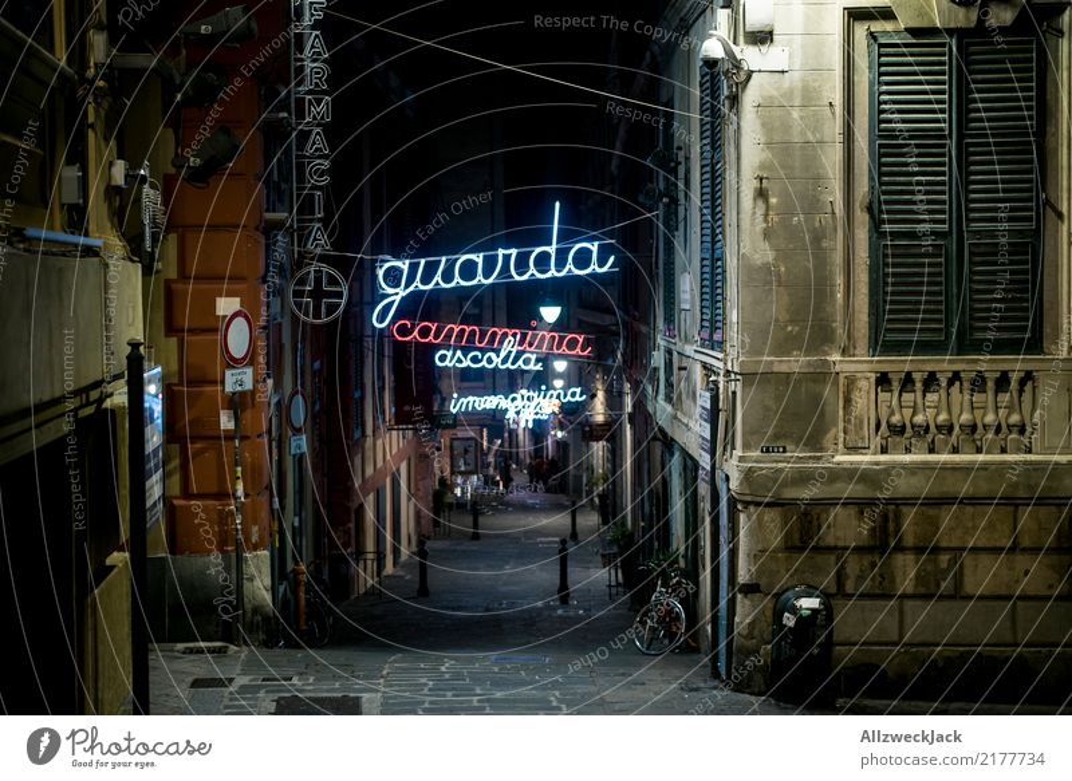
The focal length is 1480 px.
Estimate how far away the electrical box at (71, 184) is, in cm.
1044.5
